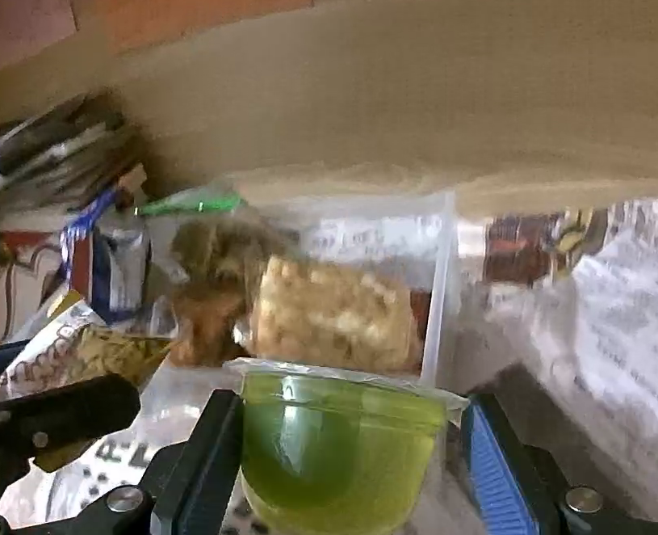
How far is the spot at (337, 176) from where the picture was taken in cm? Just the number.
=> 42.2
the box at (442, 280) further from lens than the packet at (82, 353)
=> yes
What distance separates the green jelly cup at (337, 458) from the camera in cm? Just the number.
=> 10.2
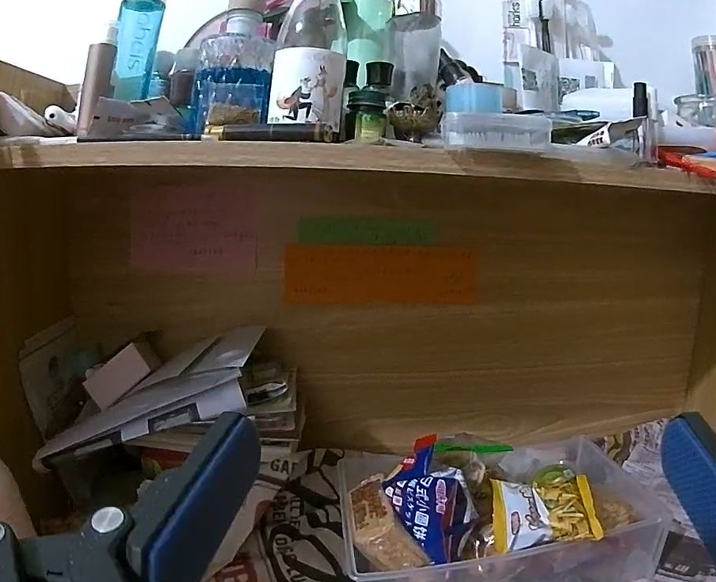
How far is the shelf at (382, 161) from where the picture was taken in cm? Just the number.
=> 27.5
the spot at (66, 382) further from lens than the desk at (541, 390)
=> no
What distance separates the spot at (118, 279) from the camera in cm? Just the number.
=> 49.4
